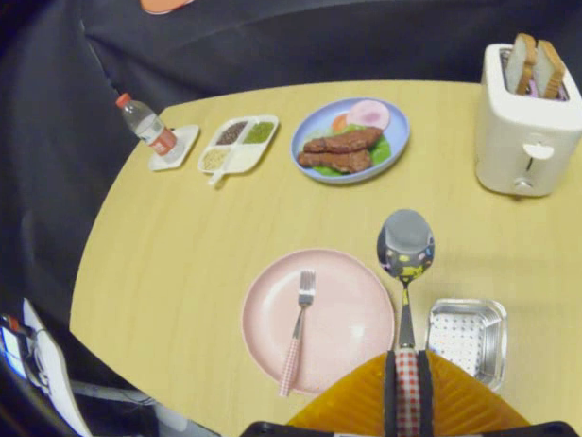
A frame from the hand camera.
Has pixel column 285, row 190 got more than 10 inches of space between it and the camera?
Yes.
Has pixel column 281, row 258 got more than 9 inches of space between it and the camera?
Yes.
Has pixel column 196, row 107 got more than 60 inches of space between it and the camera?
No.
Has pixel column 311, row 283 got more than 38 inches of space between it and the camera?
No.
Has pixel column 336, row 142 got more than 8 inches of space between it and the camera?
Yes.
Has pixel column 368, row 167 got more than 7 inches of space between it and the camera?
Yes.
